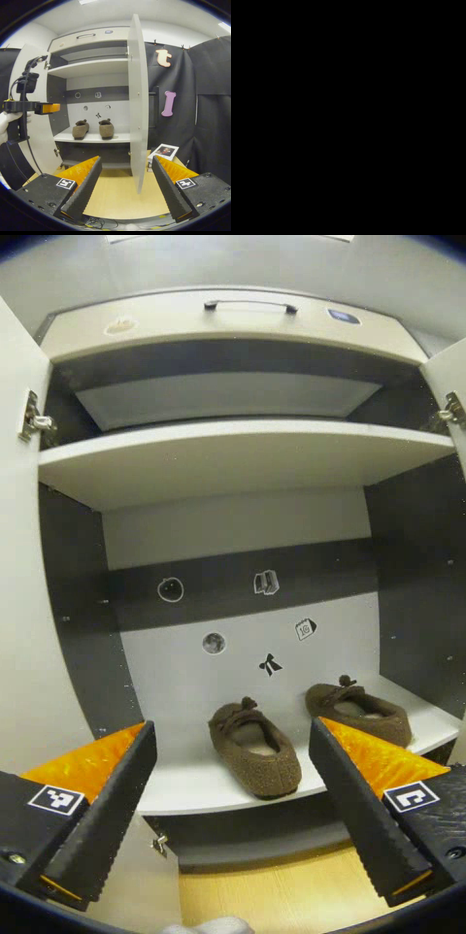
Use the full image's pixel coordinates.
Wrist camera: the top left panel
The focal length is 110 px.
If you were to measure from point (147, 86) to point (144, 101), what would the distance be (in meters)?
0.040

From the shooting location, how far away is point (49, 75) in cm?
48.1

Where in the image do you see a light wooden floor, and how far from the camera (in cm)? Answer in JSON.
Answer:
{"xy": [115, 192], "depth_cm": 41.4}

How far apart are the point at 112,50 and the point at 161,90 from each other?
2.227 ft

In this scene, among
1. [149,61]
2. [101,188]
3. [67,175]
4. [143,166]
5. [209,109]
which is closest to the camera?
[67,175]

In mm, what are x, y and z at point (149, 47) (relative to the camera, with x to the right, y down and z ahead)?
(369, -912, 894)

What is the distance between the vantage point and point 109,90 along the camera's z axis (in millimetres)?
748

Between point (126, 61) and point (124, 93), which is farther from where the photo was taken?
point (124, 93)

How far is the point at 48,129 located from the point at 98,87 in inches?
19.24

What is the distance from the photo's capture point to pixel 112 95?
752 mm

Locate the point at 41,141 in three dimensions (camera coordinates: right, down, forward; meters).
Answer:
(-0.378, 0.144, 0.394)

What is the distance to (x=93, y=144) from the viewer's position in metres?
0.796

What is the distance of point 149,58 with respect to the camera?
924 mm

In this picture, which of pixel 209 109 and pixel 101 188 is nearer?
pixel 101 188

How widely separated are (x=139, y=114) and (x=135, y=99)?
7.0 centimetres

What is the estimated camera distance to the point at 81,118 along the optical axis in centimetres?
78.5

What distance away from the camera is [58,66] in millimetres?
547

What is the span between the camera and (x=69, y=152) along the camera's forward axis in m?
0.671
